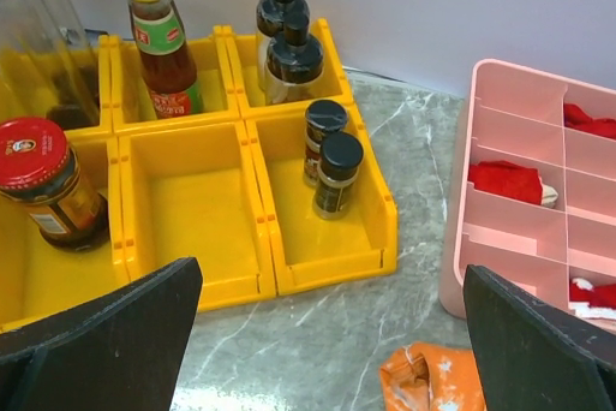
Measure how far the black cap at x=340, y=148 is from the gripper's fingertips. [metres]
The black cap at x=340, y=148 is 0.300 metres away.
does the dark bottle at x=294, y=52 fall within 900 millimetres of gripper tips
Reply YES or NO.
YES.
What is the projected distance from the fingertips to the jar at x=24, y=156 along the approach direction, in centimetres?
Roughly 17.8 centimetres ahead of the tips.
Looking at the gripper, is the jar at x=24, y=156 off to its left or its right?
Confirmed: left.
